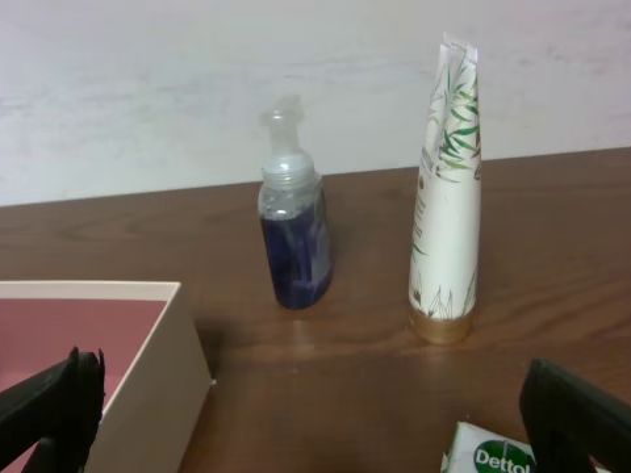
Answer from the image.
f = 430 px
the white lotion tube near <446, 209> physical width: 0.039 metres
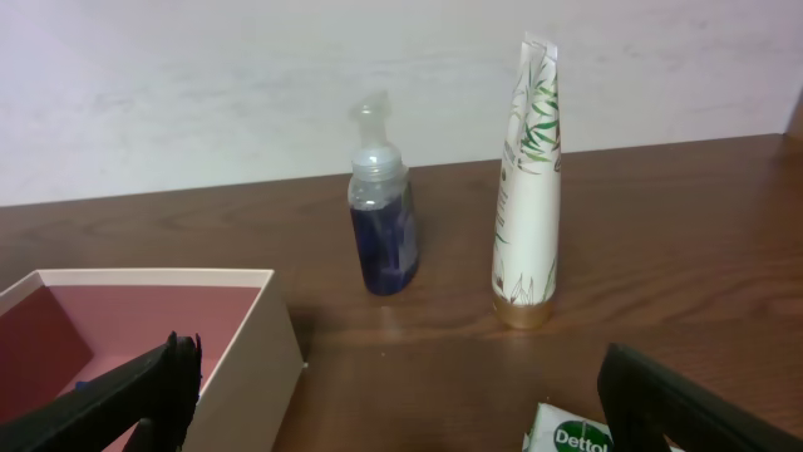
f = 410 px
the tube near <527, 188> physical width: 0.040 metres
